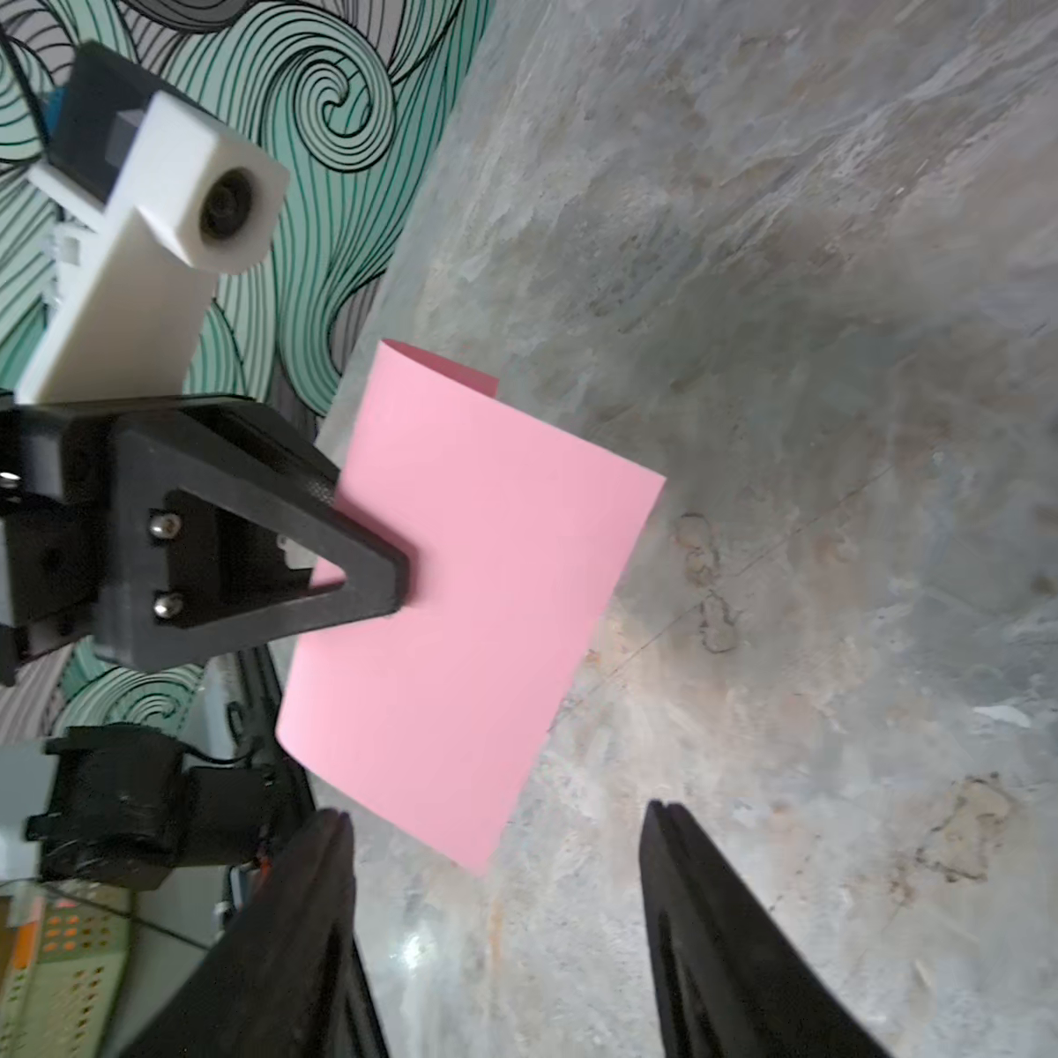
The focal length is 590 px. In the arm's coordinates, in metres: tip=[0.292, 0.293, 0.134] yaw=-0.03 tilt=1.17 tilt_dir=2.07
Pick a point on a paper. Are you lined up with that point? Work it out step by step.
Paper: pixel (468, 594)
Where the gripper would land if it went straight down: (841, 854)
Offset right in the image: about -0.034 m
Offset up in the image: about 0.056 m
Image right, in the arm's axes = (cos(yaw), sin(yaw)) = (cos(-0.03), sin(-0.03)) = (1.000, -0.030)
Image up, in the arm's axes = (-sin(yaw), cos(yaw)) = (0.030, 1.000)
Move = offset right * image right + offset up * image up = -0.034 * (1.000, -0.030) + 0.056 * (0.030, 1.000) = (-0.032, 0.057) m
Target = tip + move = (0.292, 0.293) + (-0.032, 0.057) = (0.260, 0.350) m
Distance to move = sqrt((-0.032)^2 + 0.057^2) = 0.065 m
Lined up (within 0.02 m)? 0.065 >= 0.02, so no
